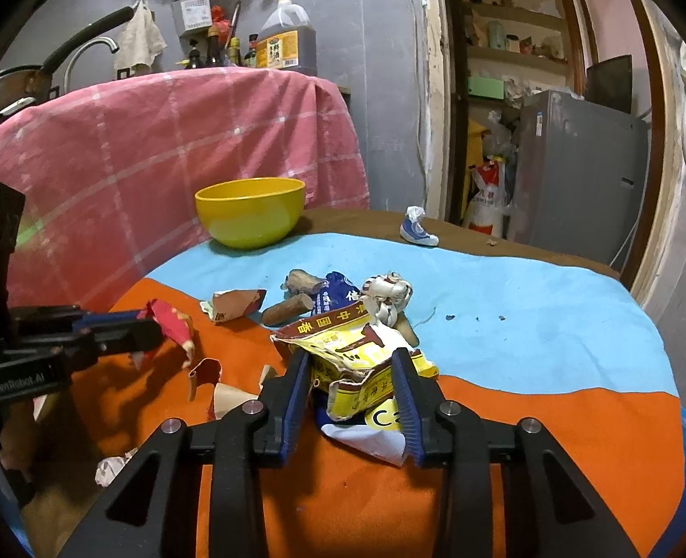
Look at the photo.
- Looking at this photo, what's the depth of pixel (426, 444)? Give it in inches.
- Roughly 2.5 in.
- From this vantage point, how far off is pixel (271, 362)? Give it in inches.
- About 6.1 in from the camera.
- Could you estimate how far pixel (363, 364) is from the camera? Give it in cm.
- Depth: 11.6 cm.
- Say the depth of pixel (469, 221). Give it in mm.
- Roughly 1463 mm.
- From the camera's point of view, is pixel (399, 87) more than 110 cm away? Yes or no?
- No
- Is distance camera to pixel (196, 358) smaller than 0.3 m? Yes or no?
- Yes
